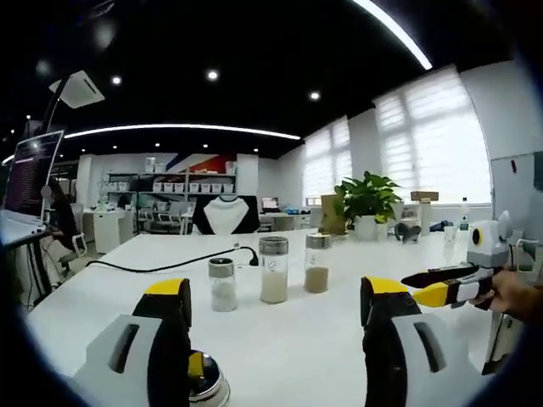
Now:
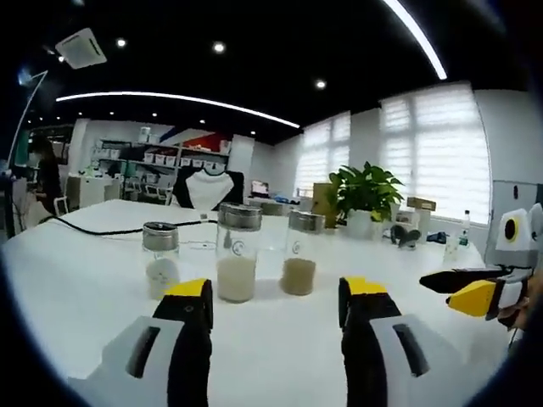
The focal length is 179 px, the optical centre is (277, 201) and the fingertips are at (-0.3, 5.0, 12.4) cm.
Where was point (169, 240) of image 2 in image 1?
[229, 270]
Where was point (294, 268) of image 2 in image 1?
[313, 274]
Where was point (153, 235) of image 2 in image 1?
[217, 268]
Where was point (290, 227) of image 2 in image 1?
[307, 247]
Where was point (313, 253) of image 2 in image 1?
[325, 262]
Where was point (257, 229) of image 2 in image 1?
[286, 253]
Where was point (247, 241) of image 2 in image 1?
[279, 261]
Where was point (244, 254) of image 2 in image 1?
[277, 270]
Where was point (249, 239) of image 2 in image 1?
[280, 260]
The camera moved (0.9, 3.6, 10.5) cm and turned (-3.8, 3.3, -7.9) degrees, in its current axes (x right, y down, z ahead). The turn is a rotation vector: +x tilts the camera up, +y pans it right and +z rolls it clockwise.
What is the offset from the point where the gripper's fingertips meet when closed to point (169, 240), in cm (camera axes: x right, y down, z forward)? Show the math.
In image 1: (229, 270)
Lens distortion: too large to triangulate
Depth ~ 16.4 cm
Right of the camera ~ -11.6 cm
Down from the camera ~ 4.2 cm
Offset = (right, down, depth) - fingertips = (-11.6, 4.2, 16.4) - (-0.3, 5.0, 12.4) = (-11.3, -0.8, 4.0) cm
Between the fingers? no
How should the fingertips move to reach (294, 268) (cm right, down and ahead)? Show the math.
In image 1: (313, 274)
Lens distortion: small
Without the rotation = (313, 274) rotated by (3.8, -3.3, 7.9) degrees = (292, 263)
Parallax in y = 263 - 268 = -5 px, too small to triangulate
Depth ~ 24.2 cm
Right of the camera ~ 2.5 cm
Down from the camera ~ 9.5 cm
Offset = (right, down, depth) - fingertips = (2.5, 9.5, 24.2) - (-0.3, 5.0, 12.4) = (2.8, 4.5, 11.8) cm
Between the fingers? no
